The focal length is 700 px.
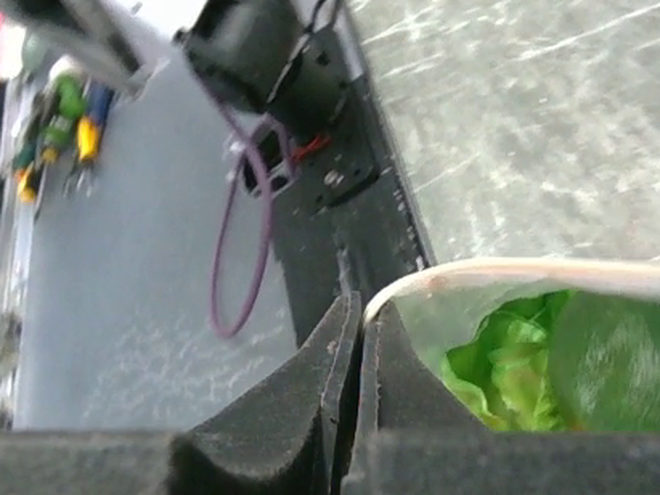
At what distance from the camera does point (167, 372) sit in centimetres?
62.8

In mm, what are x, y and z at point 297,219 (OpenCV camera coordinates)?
(-26, -24, 591)

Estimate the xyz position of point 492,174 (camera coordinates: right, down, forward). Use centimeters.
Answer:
(11.5, -5.2, 48.2)

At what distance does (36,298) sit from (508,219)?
603 mm

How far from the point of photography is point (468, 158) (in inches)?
19.81

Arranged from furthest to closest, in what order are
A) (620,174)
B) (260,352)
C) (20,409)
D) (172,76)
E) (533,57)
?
1. (172,76)
2. (20,409)
3. (260,352)
4. (533,57)
5. (620,174)

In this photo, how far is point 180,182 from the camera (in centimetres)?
73.3

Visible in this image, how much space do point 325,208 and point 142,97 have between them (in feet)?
1.303

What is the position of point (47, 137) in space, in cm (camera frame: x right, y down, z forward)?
(-36.8, -14.5, 94.1)

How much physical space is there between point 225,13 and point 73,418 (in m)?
0.416

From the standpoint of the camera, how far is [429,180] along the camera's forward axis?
1.703ft

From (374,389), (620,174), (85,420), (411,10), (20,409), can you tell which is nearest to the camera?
(374,389)

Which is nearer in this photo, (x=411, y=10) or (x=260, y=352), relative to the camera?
(x=260, y=352)

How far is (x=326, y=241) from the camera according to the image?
1.828 feet

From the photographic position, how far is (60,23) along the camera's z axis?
0.217m

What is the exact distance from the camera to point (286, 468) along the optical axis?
48 millimetres

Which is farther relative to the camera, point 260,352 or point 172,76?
point 172,76

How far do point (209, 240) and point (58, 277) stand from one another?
0.851 feet

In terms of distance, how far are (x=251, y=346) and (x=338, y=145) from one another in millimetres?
180

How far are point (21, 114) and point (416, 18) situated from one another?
0.756 meters

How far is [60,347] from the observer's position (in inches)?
30.05

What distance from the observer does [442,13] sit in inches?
22.88

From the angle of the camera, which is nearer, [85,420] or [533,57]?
[533,57]
